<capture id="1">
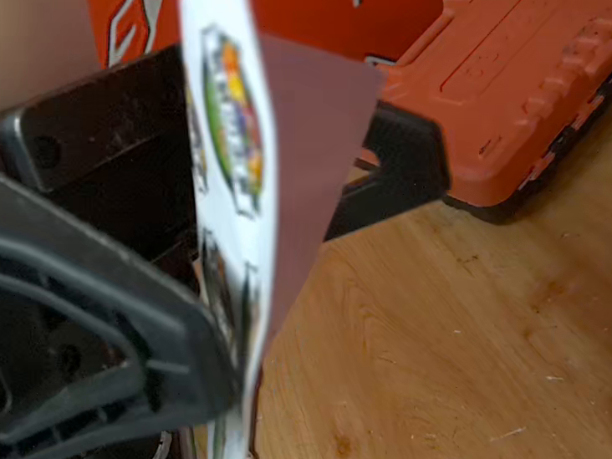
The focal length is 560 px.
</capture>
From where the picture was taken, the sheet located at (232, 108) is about 83 millimetres away.
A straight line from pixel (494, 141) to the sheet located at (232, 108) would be 385 millimetres long.
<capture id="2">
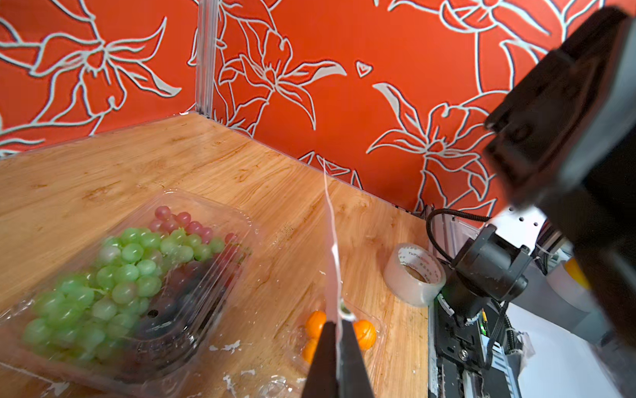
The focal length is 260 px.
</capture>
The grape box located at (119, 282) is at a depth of 257 millimetres.
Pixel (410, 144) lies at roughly 672 millimetres from the camera.
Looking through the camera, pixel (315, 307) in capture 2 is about 376 millimetres away.
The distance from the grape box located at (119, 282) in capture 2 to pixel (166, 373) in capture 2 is 90 millimetres.
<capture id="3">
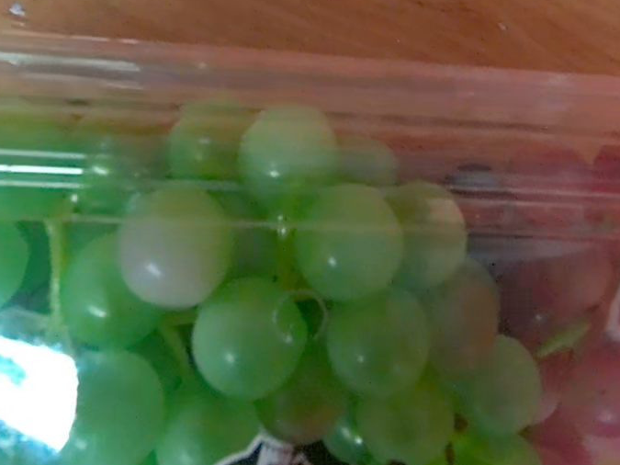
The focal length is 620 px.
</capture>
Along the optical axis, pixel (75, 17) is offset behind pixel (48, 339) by 65 millimetres.
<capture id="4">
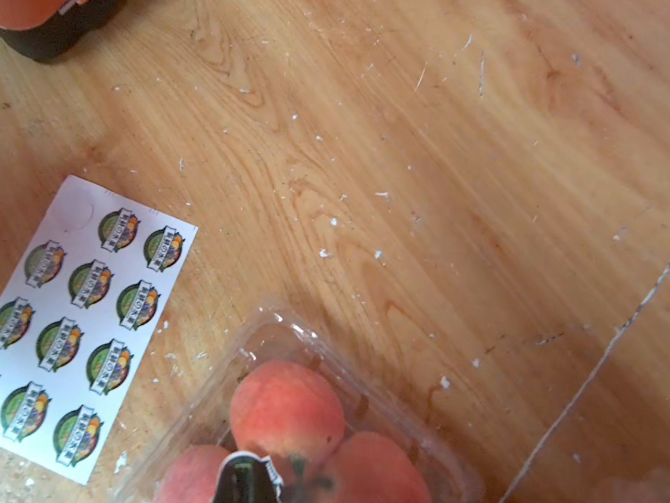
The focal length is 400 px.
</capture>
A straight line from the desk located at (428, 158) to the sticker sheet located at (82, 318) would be 201 millimetres long.
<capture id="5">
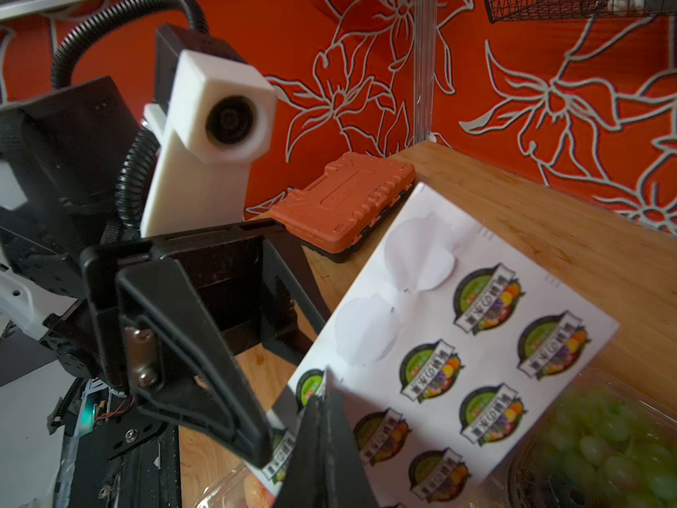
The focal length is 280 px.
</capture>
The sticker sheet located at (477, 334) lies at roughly 96 millimetres from the camera.
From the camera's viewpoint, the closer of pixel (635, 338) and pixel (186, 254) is pixel (186, 254).
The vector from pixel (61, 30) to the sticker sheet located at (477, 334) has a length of 665 millimetres.
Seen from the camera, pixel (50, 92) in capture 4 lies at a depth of 203 millimetres.
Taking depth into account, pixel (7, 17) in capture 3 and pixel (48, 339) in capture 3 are 104 millimetres apart.
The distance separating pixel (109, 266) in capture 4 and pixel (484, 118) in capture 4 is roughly 228 millimetres.
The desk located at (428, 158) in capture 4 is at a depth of 245 millimetres.
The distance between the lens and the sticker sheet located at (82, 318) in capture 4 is 168 millimetres.
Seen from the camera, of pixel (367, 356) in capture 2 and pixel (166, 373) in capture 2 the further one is pixel (367, 356) in capture 2.
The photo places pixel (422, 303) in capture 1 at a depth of 451 millimetres.
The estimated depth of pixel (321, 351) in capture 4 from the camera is 193 millimetres.
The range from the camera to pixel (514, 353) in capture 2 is 401 millimetres.
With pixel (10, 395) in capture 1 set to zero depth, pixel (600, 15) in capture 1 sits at 355 millimetres.
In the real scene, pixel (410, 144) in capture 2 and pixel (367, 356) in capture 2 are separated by 499 millimetres, point to point.
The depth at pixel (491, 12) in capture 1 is 540 millimetres.
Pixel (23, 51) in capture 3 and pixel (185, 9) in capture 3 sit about 45 millimetres from each other.
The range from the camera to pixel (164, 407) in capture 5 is 125 millimetres.
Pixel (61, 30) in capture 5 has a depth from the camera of 410 millimetres.
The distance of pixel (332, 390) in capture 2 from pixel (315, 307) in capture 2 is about 325 millimetres.
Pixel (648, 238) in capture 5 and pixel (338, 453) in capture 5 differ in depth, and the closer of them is pixel (338, 453) in capture 5.
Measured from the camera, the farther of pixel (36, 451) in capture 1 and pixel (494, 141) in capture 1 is pixel (494, 141) in capture 1.
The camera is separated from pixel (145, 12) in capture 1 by 587 millimetres.
